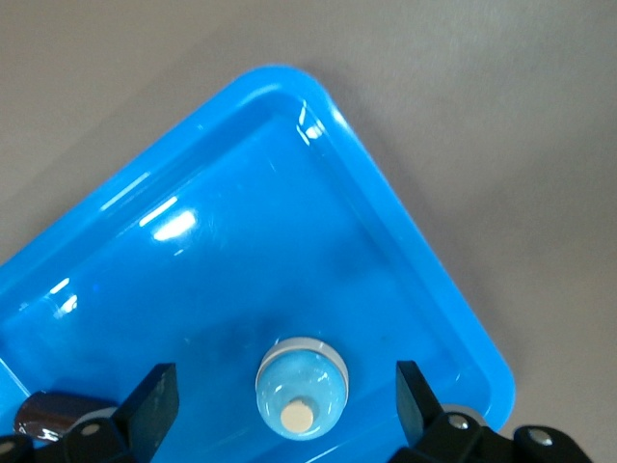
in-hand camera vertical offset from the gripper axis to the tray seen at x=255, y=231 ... up 0.051 metres
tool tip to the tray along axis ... 0.091 metres
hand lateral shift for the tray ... left 0.025 metres
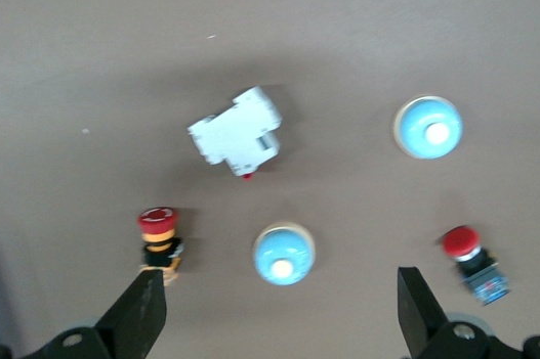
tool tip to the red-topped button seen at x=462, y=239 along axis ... 0.235 metres
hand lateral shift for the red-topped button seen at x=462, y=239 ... right 0.174 metres
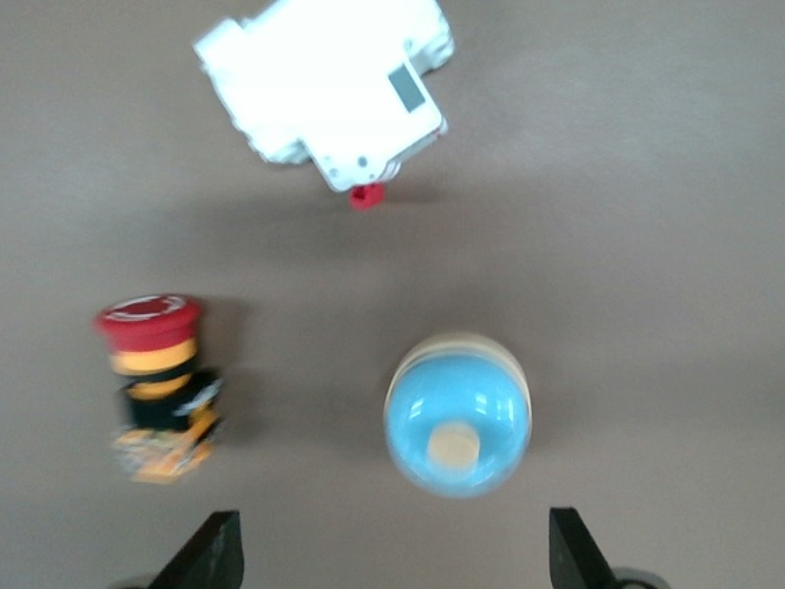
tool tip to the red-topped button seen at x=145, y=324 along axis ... 0.054 metres
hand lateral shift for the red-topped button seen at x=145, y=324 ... left 0.103 metres
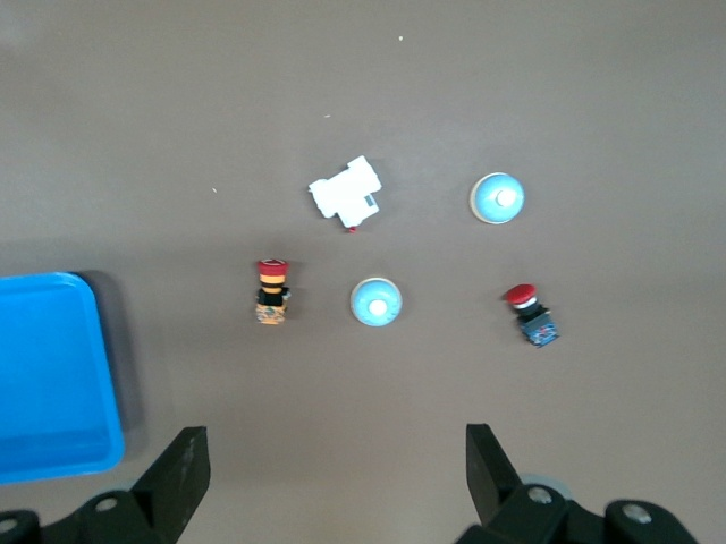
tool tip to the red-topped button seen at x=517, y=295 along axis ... 0.394 metres
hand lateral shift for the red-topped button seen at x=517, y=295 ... right 0.208 metres
